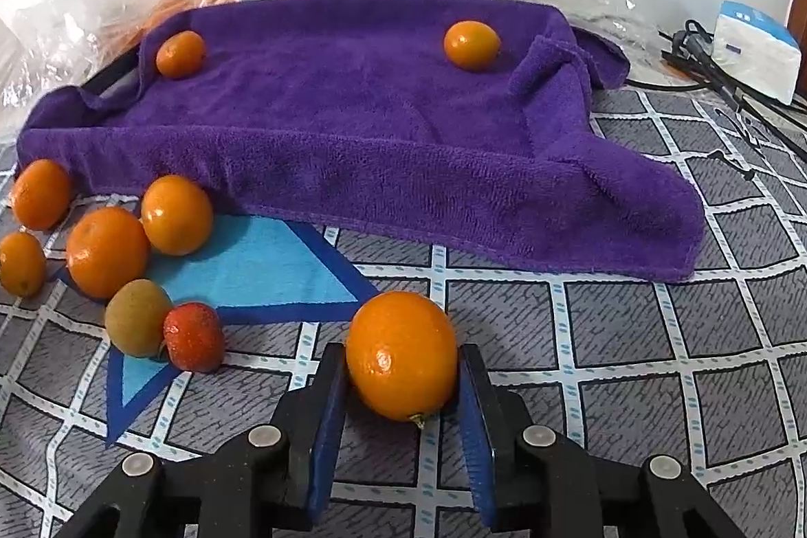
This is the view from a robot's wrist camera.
[INFO] width across the orange located at (402, 350): 28mm
[INFO] the orange located at (402, 350) camera distance: 101mm
[INFO] closest to lens, the grey checked cloth or the purple towel: the grey checked cloth
